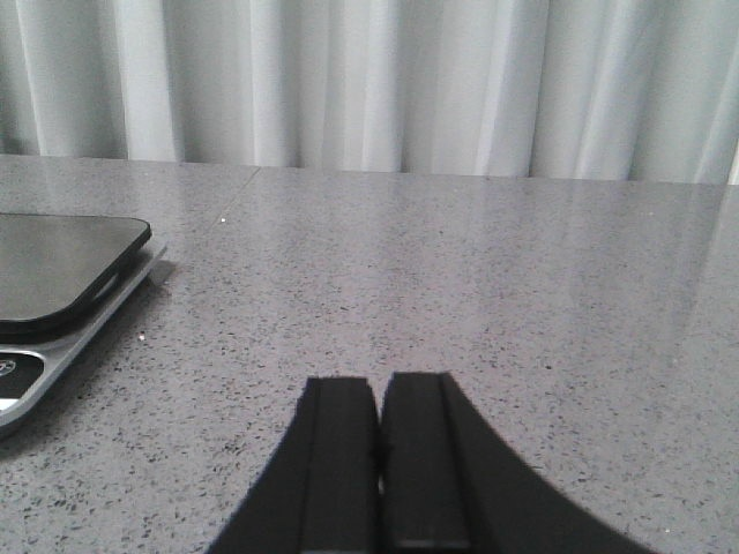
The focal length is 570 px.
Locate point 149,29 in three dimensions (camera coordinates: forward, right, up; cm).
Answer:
(62.3, -23.5, 25.5)

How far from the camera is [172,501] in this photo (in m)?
0.21

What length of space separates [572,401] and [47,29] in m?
0.66

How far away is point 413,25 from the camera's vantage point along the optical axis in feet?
2.08

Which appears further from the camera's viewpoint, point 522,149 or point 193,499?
point 522,149

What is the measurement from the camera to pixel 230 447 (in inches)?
9.42

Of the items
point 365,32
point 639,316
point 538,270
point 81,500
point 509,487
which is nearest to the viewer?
point 509,487

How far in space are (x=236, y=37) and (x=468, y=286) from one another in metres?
0.42

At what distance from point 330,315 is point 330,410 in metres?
0.26

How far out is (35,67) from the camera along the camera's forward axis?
0.64 meters

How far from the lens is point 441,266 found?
426 millimetres

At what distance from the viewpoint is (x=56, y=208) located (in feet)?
1.69

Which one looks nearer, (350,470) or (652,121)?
(350,470)

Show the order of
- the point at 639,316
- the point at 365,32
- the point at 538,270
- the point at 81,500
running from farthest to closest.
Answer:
the point at 365,32 → the point at 538,270 → the point at 639,316 → the point at 81,500

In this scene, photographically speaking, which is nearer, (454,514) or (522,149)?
(454,514)

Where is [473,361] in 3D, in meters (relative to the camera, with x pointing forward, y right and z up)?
(0.306, 0.058, -0.053)

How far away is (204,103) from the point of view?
674 millimetres

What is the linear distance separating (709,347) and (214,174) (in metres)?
0.51

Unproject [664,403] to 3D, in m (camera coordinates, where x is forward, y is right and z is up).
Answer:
(0.278, 0.145, -0.068)

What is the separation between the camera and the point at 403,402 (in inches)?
3.82

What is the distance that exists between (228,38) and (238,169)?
0.14m

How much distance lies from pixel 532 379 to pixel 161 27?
54.9 centimetres

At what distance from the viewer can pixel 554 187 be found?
64.9cm
